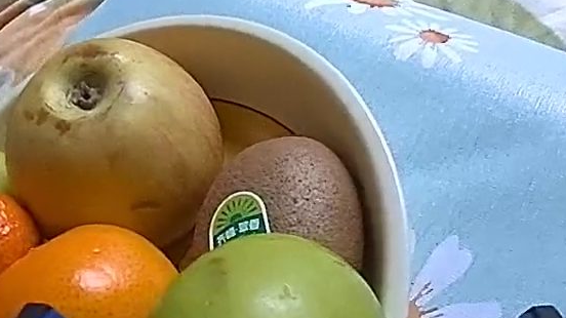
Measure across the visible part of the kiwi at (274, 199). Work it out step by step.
True size: about 4.2 cm
Endpoints: (207, 197), (361, 203)
Apparent size = sqrt((361 - 207)^2 + (203 - 197)^2) = 154 px
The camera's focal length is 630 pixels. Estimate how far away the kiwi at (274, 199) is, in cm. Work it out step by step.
Depth = focal length * true size / apparent size = 630 * 4.2 / 154 = 17.2 cm
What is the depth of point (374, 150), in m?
0.17
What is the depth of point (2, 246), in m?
0.17
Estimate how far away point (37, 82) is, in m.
0.19
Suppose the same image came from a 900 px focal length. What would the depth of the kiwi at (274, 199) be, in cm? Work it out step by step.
Depth = focal length * true size / apparent size = 900 * 4.2 / 154 = 24.5 cm
